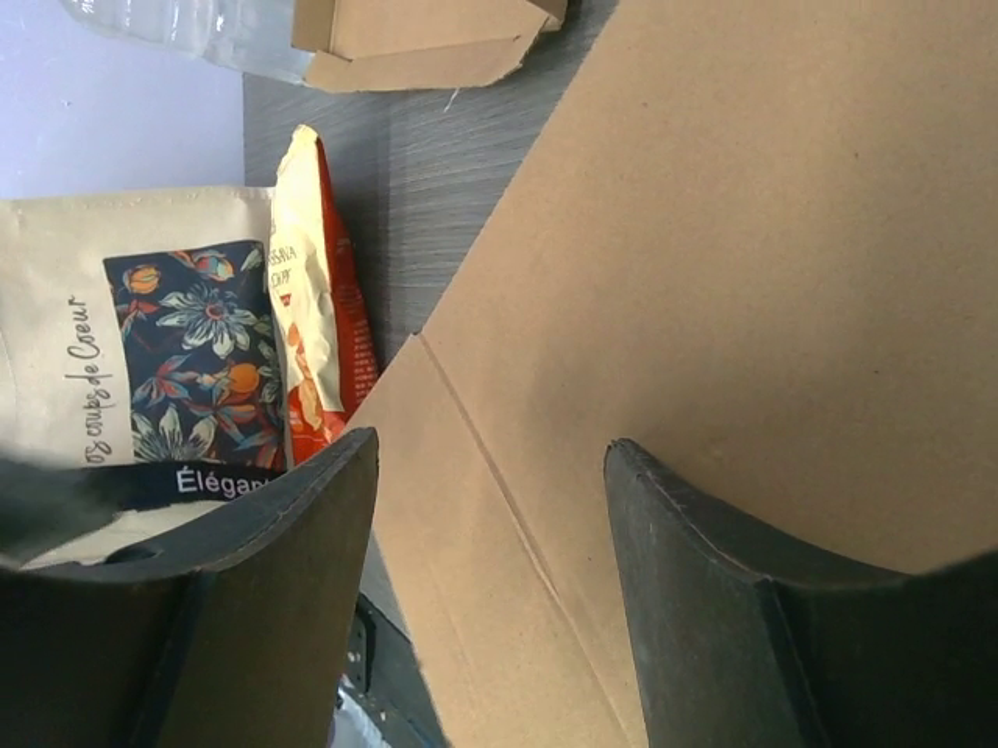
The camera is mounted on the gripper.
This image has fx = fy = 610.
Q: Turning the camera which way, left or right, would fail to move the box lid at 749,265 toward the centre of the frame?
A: Left.
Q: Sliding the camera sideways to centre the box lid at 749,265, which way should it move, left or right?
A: Right.
